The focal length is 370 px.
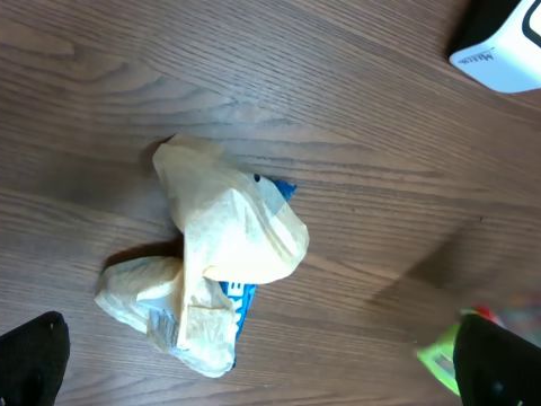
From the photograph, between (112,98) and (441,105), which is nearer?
(112,98)

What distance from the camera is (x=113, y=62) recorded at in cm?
28.2

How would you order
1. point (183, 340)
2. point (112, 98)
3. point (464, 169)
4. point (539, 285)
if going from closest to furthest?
1. point (183, 340)
2. point (112, 98)
3. point (464, 169)
4. point (539, 285)

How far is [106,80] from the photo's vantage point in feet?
0.93

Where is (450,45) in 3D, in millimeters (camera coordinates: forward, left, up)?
(365, -177, 155)

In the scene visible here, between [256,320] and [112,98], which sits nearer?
[112,98]

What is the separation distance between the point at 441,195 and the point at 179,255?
288mm

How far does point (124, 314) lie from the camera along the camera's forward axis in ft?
0.99

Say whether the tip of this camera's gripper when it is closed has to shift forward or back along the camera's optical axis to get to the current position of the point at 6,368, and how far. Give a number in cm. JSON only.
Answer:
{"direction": "back", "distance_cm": 2.5}

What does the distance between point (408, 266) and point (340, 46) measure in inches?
9.85

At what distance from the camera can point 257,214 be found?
28.7 centimetres

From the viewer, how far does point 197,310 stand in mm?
284

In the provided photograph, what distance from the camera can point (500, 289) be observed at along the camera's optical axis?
1.571ft

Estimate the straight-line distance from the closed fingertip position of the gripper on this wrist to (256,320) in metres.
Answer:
0.30

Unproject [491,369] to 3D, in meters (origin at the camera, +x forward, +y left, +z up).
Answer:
(0.076, -0.045, -0.034)

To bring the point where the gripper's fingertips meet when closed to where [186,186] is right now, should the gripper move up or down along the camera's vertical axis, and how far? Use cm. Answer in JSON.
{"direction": "up", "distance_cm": 4.6}

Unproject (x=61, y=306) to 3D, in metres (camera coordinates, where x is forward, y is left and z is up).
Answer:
(0.318, 0.187, -0.092)

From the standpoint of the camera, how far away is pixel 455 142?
399 millimetres

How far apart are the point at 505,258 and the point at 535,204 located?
7.5 centimetres

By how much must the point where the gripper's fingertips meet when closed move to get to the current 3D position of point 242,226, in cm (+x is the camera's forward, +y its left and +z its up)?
(18.4, 1.6, 1.6)

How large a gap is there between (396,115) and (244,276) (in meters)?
0.22

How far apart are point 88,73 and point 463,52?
33.2 centimetres

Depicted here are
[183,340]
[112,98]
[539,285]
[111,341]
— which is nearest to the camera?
[183,340]

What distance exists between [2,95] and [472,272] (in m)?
0.52

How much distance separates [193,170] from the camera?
0.908ft

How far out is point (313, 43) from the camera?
326mm

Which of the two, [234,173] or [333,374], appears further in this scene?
[333,374]
